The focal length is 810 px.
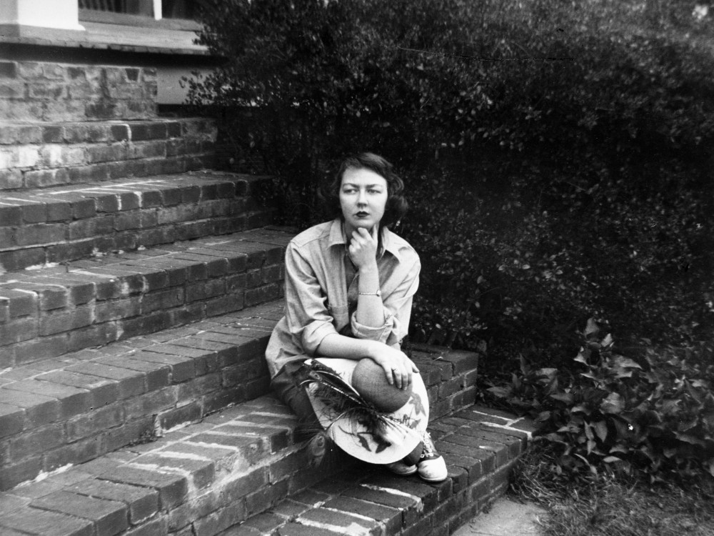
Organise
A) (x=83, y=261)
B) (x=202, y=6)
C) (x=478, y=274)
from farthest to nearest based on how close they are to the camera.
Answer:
(x=202, y=6) > (x=478, y=274) > (x=83, y=261)

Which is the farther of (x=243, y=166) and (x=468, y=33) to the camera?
(x=243, y=166)

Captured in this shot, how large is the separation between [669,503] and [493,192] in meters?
1.83

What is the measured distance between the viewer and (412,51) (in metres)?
4.33

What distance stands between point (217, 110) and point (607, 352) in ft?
9.40

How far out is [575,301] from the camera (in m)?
4.49

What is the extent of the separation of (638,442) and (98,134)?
334 cm

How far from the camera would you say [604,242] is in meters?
4.41

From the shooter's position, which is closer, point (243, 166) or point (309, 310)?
point (309, 310)

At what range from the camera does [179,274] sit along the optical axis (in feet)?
12.4

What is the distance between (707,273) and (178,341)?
2812 mm

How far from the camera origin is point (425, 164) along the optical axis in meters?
4.51

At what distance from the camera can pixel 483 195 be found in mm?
4523

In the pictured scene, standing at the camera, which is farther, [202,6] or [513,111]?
[202,6]

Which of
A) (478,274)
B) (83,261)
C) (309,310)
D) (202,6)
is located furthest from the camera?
(202,6)

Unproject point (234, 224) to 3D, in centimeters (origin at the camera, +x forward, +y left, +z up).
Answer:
(478, 72, 26)

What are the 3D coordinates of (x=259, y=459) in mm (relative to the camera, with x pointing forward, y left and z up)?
(3053, 368, -724)

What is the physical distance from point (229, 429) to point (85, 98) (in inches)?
101

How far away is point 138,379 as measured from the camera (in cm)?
305

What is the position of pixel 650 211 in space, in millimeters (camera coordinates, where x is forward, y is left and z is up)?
(4312, -1563, 299)

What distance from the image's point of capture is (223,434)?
3.12 m

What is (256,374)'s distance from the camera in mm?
3594

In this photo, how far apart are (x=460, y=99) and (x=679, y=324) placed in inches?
67.5
